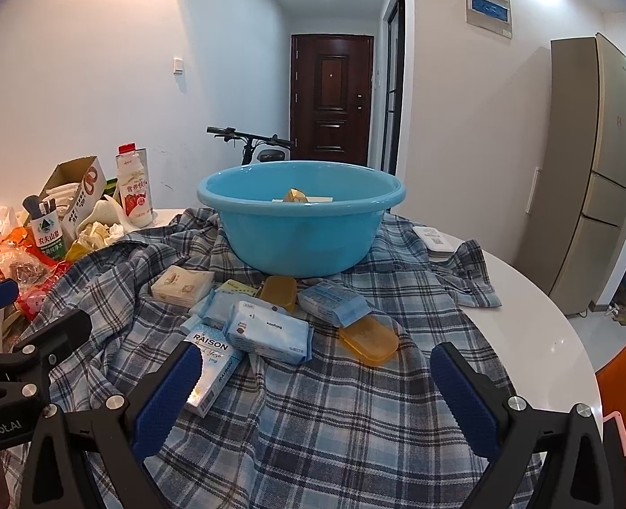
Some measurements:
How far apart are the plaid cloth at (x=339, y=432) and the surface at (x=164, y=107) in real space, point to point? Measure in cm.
roughly 149.2 cm
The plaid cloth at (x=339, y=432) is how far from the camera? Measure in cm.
I'd say 18.8 cm.
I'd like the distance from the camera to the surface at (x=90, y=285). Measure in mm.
Looks like 299 mm.
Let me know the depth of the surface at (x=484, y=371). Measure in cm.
The depth is 22.9 cm.
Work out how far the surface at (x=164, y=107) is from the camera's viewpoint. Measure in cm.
Approximately 109.9 cm.
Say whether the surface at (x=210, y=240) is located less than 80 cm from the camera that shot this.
Yep
